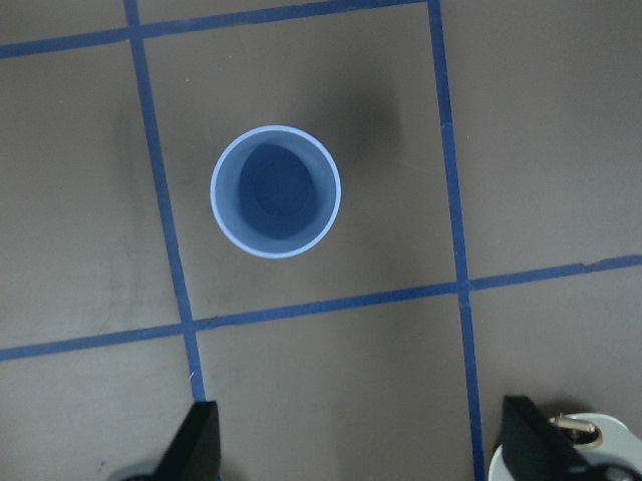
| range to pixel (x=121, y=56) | 360mm |
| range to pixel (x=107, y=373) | 394mm |
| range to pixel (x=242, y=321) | 394mm |
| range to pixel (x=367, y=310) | 398mm |
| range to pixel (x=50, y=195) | 372mm |
